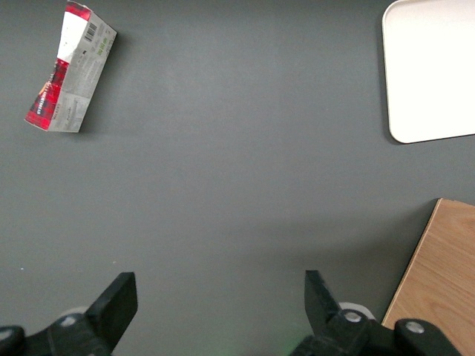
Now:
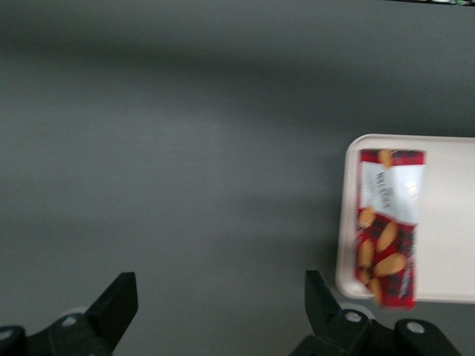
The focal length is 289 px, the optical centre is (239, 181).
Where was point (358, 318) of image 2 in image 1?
on the gripper
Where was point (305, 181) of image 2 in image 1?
[350, 52]
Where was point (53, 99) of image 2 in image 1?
[132, 21]
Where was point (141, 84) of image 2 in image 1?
out of view
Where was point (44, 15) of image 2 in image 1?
out of view
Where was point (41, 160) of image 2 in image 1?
[131, 75]
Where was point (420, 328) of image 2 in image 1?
on the gripper
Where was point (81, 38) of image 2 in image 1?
out of view
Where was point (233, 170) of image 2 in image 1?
[290, 54]
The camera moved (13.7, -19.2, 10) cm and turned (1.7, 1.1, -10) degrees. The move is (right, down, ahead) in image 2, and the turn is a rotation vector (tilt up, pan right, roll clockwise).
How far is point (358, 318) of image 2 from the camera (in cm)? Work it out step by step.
In image 1: it moves with the camera, so can't triangulate
Depth ≈ 10.2 cm
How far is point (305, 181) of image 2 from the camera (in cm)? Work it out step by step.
In image 1: (350, 52)
Lens distortion: small
With the camera's turn undone = (350, 52) rotated by (-1.7, -1.1, 10) degrees = (362, 83)
Parallax in y = 83 - 181 = -98 px
Pixels from centre = 83 - 181 = -98 px
Depth = (focal length × move down - pixels from centre × move ahead) / parallax = (289 × (-19.2) - (-98) × 10) / (-98) = (-5548.8 - (-980)) / (-98) = -4568.8 / (-98) = 46.6 cm
